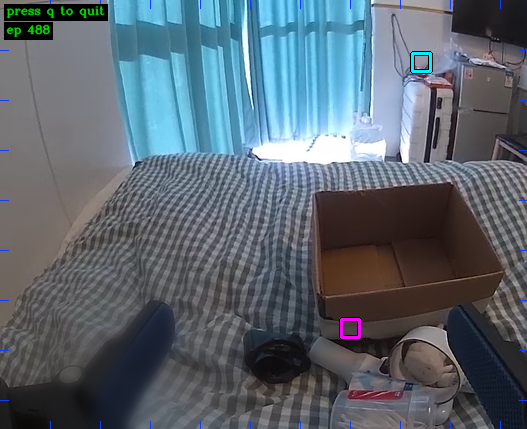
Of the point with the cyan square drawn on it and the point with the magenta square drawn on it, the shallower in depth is the point with the magenta square drawn on it.
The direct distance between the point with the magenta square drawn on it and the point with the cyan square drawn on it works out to 230 cm.
